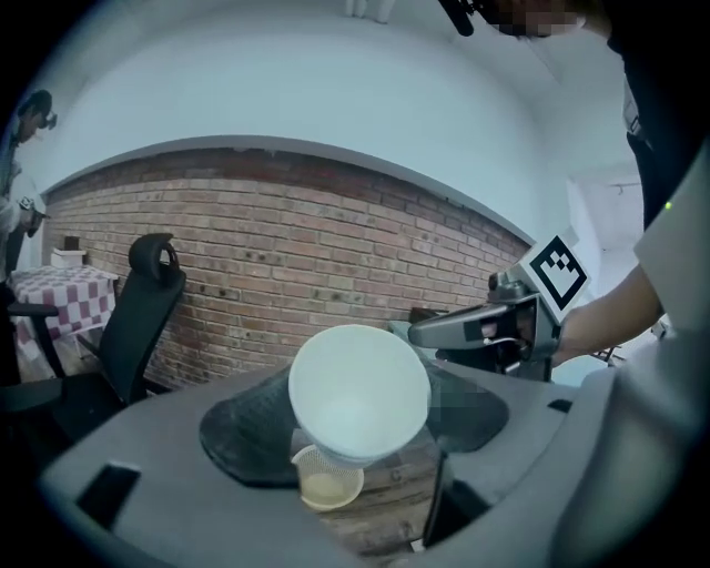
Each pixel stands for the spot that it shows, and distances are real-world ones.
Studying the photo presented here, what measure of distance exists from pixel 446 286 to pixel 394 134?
0.782 metres

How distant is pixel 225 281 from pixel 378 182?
0.811 m

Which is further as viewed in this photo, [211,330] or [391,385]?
[211,330]

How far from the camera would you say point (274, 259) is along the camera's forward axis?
25.69 inches

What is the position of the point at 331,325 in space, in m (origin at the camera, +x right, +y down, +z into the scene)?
(-0.121, 0.202, 0.746)

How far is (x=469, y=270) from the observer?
2.905 feet

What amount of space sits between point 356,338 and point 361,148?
2.269ft

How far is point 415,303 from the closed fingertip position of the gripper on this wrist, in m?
0.777

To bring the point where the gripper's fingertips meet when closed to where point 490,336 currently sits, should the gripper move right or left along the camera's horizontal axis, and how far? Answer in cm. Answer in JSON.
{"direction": "right", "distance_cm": 12.9}

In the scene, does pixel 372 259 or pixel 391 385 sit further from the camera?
pixel 372 259

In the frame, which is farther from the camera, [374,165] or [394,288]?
[394,288]

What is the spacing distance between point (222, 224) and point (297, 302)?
47.5 centimetres

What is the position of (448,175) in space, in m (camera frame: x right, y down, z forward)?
(0.408, -0.474, 0.622)

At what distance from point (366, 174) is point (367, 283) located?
0.499 m

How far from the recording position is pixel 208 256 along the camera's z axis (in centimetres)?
58.1

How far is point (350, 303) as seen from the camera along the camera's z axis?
0.751 metres

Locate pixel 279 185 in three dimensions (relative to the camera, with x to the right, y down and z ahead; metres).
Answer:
(-0.330, -0.404, 0.611)

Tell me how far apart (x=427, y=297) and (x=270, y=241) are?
80.0 centimetres

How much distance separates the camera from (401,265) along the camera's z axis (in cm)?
78.1

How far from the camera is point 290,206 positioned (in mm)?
636

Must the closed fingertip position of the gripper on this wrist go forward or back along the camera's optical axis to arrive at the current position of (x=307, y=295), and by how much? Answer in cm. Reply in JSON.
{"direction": "forward", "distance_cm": 59.5}

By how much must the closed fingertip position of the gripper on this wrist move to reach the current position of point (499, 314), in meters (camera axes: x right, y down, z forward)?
(0.134, -0.020, 0.026)

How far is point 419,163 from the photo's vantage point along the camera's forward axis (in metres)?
0.587

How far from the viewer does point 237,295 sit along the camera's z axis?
63.5cm

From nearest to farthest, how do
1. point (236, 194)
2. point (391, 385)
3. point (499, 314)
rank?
point (391, 385) < point (499, 314) < point (236, 194)

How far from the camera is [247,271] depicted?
633 millimetres

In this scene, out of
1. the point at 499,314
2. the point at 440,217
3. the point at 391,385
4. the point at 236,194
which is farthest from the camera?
the point at 440,217
